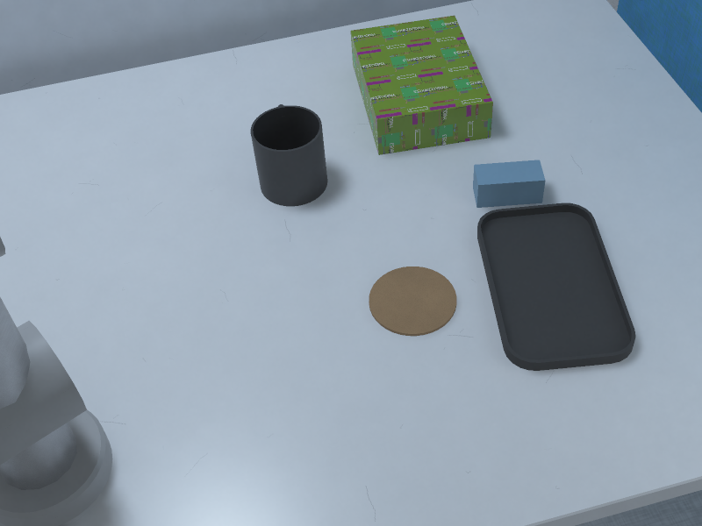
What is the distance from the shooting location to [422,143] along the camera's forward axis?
1.26 meters

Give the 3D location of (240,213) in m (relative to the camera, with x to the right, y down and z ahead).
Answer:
(-0.145, -0.065, 1.199)

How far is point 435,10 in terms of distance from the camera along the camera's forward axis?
4.889 ft

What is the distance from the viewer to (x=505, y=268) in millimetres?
1104

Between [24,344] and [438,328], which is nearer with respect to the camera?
[24,344]

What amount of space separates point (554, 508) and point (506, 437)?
8.9 cm

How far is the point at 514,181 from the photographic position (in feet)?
3.78

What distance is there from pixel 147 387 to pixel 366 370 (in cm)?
24.5

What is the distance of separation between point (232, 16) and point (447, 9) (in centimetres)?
34.9

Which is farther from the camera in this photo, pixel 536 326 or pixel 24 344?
pixel 536 326

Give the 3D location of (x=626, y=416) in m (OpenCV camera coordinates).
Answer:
(0.290, 0.162, 0.961)

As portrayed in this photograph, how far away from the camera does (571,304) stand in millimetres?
1061

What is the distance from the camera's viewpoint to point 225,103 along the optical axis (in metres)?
1.36

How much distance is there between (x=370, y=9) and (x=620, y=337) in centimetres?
76.3

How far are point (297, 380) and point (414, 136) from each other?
40.8cm

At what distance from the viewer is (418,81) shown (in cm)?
126.2

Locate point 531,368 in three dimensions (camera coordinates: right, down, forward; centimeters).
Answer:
(19.8, 11.6, 100.4)

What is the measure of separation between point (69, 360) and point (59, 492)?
193 mm

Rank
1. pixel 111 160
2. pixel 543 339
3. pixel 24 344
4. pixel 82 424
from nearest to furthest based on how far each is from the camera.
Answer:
pixel 24 344, pixel 82 424, pixel 543 339, pixel 111 160

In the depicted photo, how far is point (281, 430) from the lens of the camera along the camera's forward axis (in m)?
0.97

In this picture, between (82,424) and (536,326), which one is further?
(536,326)

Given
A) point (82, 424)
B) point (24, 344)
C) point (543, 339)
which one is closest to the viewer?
point (24, 344)

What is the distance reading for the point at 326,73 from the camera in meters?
1.39
